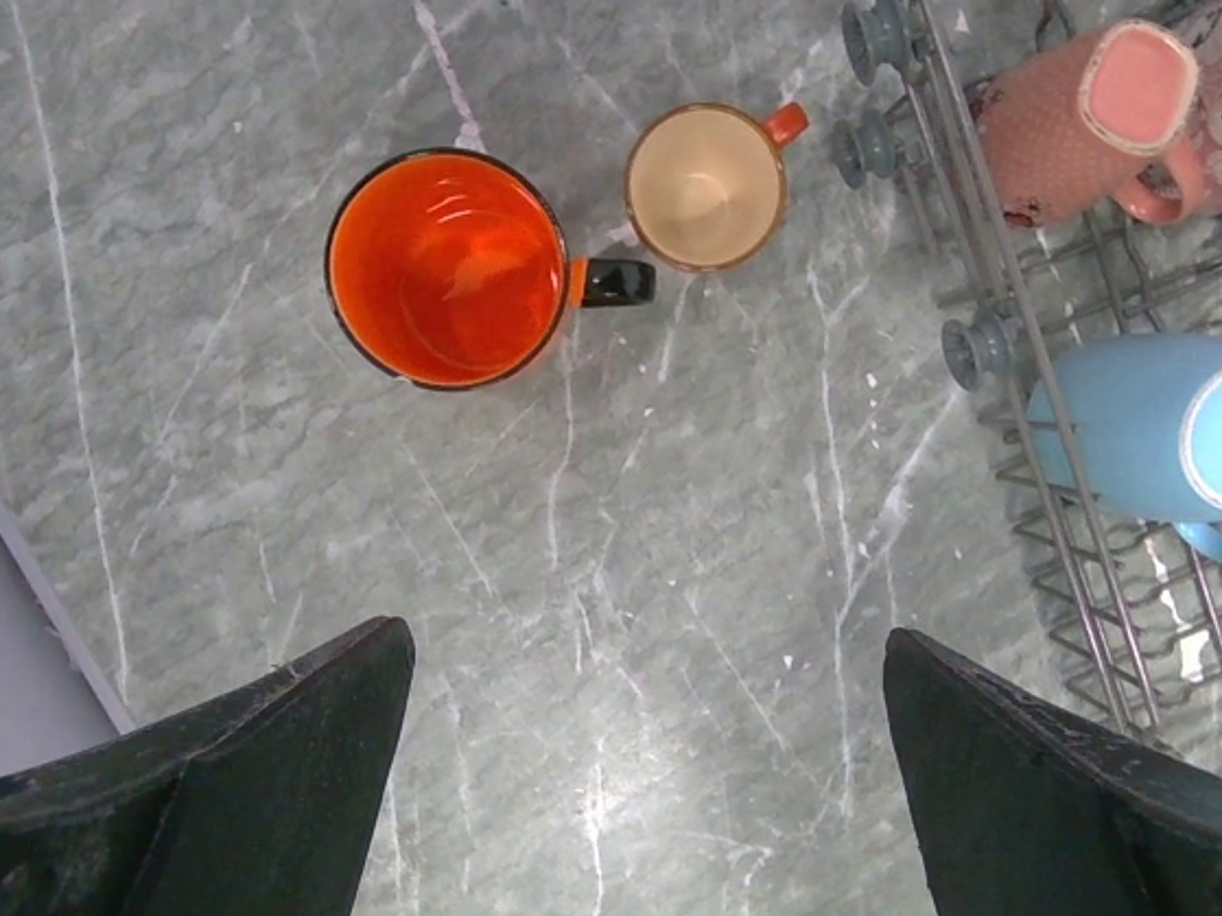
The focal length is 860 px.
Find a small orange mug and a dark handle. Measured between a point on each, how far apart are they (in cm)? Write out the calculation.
Small orange mug: at (705, 175), depth: about 34.4 cm
Dark handle: at (617, 283), depth: about 32.9 cm
Gap across the image: about 5.9 cm
Depth gap = 34.4 - 32.9 = 1.5 cm
Straight-line distance = sqrt(gap across the image^2 + depth gap^2) = sqrt(5.9^2 + 1.5^2) = 6.1 cm
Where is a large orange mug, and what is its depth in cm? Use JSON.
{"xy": [451, 274], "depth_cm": 39.4}
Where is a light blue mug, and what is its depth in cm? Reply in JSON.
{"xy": [1205, 431], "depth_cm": 30.8}
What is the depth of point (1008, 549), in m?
0.430
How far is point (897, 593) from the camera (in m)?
0.431
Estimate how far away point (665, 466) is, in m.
0.416
